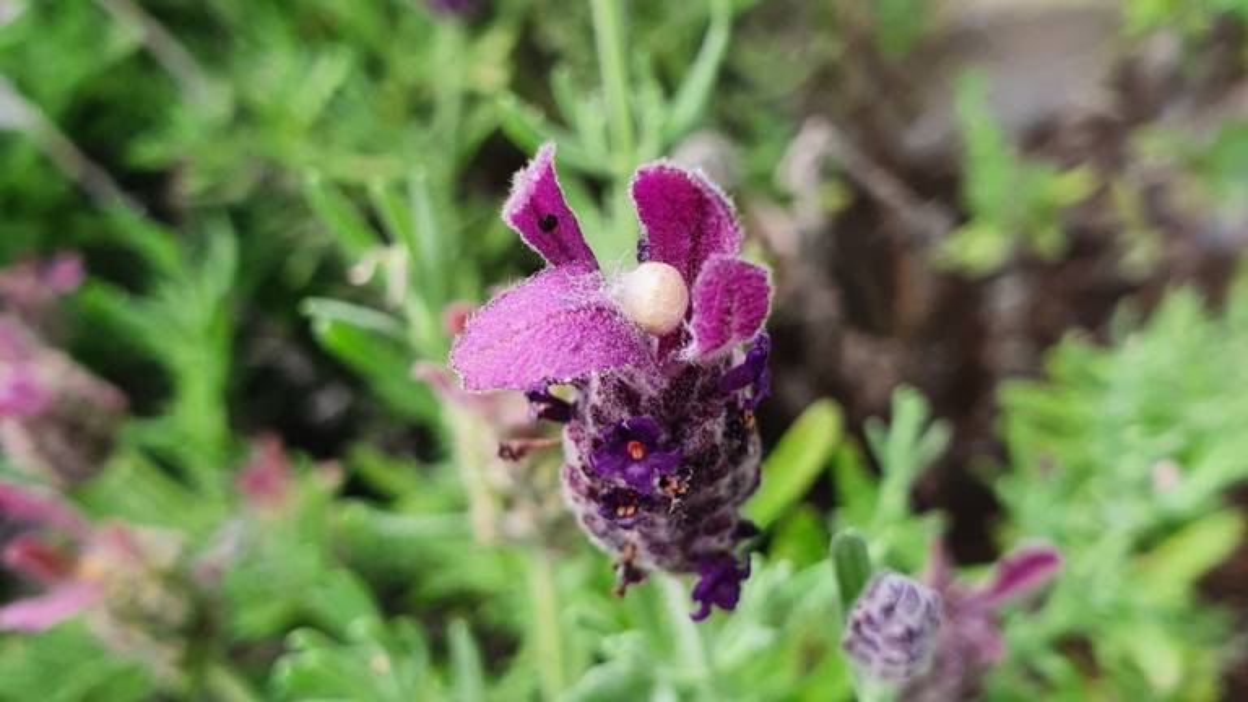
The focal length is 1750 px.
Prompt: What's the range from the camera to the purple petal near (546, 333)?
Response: 112 mm

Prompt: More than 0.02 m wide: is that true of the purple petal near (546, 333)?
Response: Nope

